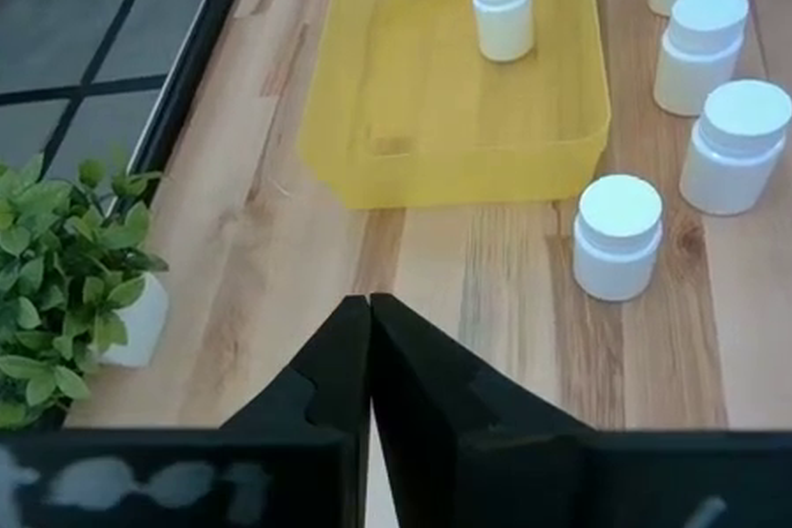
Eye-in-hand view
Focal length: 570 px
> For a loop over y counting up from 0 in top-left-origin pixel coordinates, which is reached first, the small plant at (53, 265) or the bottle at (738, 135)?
the bottle
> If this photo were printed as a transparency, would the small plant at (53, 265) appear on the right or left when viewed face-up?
left
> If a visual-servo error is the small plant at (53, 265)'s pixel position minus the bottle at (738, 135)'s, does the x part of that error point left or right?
left
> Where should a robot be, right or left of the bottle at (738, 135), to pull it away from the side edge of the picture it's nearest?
left
